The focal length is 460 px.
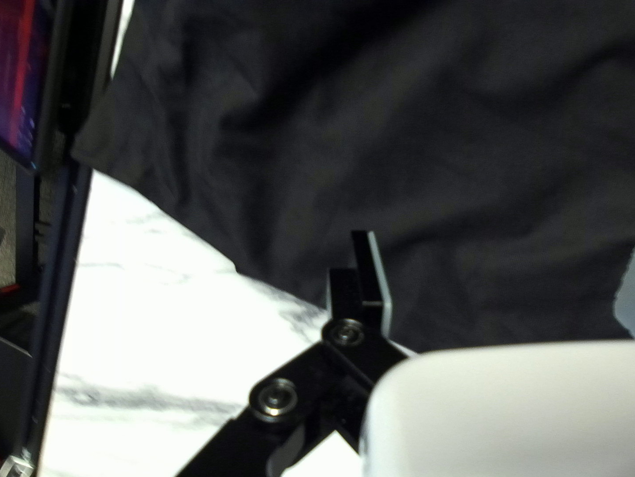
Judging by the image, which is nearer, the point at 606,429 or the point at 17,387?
the point at 606,429

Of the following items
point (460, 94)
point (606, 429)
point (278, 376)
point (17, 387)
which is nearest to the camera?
point (606, 429)

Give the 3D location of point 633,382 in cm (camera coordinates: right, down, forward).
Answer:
(4.9, 2.3, 7.4)

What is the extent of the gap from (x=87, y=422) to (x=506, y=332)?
1.025 feet

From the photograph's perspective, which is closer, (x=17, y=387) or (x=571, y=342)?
(x=571, y=342)

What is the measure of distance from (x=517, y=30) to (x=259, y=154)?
0.15 metres

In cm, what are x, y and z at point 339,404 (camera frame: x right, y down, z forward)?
(0.5, 3.7, 10.3)

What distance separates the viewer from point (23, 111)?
287 mm

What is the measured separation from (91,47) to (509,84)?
9.49 inches

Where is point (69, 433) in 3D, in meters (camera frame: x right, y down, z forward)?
(-0.195, 0.153, 0.359)

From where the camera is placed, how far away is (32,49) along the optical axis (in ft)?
0.90

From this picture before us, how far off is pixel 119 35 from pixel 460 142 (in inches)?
8.10

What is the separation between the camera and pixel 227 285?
12.10 inches

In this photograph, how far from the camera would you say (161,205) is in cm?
29.4

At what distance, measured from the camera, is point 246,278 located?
30.4 centimetres

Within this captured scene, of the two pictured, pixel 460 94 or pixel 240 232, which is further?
pixel 240 232

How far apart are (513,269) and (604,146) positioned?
0.08 meters

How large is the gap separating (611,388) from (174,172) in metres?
0.26

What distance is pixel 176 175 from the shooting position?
0.28 metres

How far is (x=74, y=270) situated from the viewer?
32.3 centimetres

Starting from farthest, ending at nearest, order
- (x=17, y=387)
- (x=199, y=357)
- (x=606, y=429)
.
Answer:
(x=17, y=387) → (x=199, y=357) → (x=606, y=429)

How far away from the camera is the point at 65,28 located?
0.26m

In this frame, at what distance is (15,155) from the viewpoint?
0.30 metres
